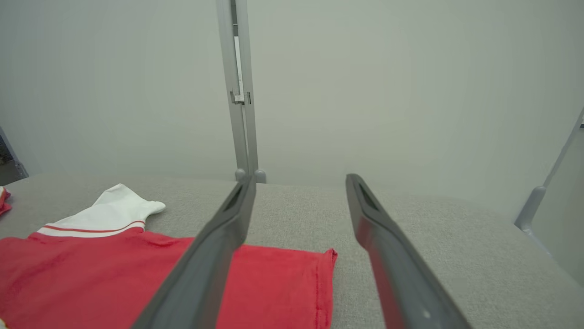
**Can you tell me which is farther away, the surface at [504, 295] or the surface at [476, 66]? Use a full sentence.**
Between the surface at [476, 66] and the surface at [504, 295], the one that lies farther from the camera is the surface at [476, 66].

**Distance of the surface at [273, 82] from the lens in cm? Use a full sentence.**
In this image, the depth of the surface at [273, 82] is roughly 65.5 cm.

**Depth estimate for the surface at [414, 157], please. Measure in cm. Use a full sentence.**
Seen from the camera, the surface at [414, 157] lies at a depth of 70.3 cm.

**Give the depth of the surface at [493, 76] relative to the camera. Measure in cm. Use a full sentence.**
The camera is separated from the surface at [493, 76] by 58.2 cm.

